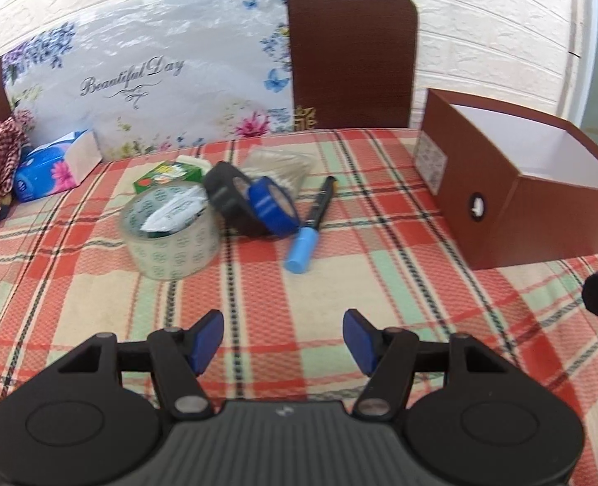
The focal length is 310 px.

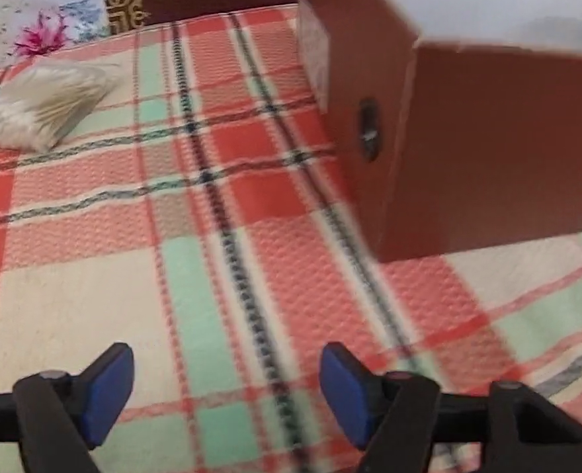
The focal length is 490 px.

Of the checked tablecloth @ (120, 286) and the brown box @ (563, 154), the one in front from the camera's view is the brown box.
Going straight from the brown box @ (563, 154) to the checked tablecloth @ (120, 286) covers 7.6 in.
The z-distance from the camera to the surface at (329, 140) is 10.8 in.
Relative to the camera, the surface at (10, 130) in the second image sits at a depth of 10.3 in.
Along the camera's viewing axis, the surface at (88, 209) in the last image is 9.3 in out.
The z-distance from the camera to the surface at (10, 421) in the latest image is 3.2 in.
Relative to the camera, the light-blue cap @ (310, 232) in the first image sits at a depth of 10.4 in.
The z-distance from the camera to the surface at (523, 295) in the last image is 7.8 in.
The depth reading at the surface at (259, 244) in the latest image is 8.6 in.
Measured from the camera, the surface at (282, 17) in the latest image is 15.2 in away.
